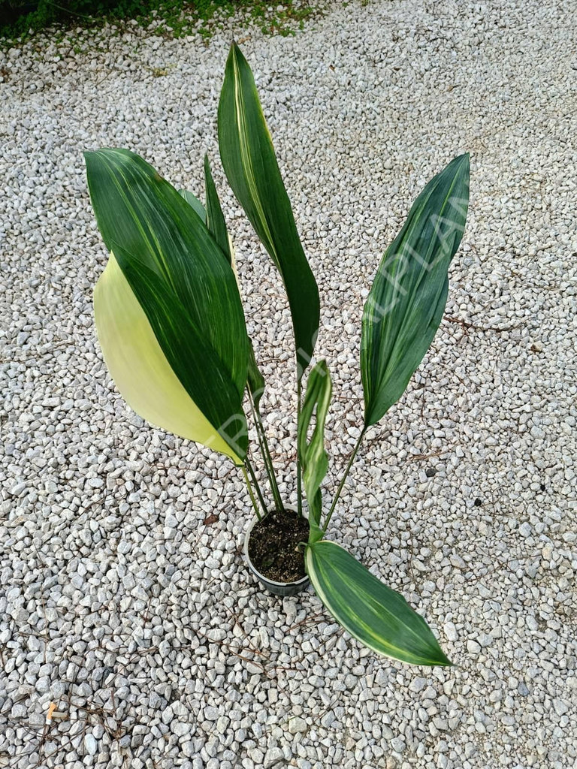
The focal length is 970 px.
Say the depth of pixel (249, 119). 1.341 m.
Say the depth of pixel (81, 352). 2.318 m.
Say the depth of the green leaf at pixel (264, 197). 1.357 m.
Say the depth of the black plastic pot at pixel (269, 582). 1.781 m.
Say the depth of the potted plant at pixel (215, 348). 1.329 m.
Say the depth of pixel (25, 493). 2.039 m.
